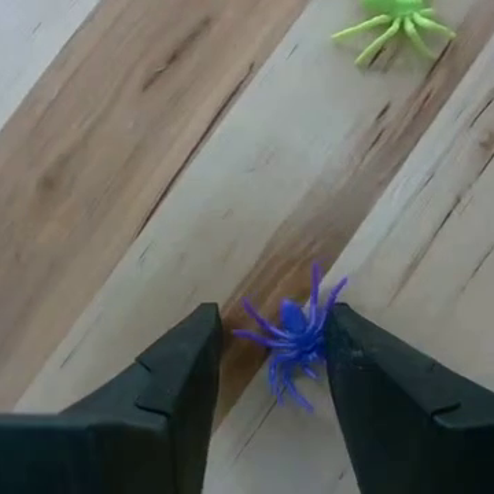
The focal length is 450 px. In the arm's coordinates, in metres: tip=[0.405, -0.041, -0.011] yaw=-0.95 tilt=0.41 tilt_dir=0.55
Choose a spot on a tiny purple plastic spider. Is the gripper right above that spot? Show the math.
Tiny purple plastic spider: pixel (291, 336)
Where the gripper would land: (277, 328)
Offset right in the picture ≈ 0.004 m
Offset up in the picture ≈ -0.002 m
Picture right, in the arm's axes = (cos(yaw), sin(yaw)) = (cos(-0.95), sin(-0.95)) = (0.582, -0.813)
Picture up, in the arm's axes = (-sin(yaw), cos(yaw)) = (0.813, 0.582)
Move = offset right × picture right + offset up × picture up = 0.004 × (0.582, -0.813) + (-0.002) × (0.813, 0.582) = (0.001, -0.004) m
New position = tip + move = (0.405, -0.041) + (0.001, -0.004) = (0.406, -0.045) m
Length of the move = √(0.001² + (-0.004)²) = 0.004 m
Lined up (within 0.02 m)? 0.004 < 0.02, so yes
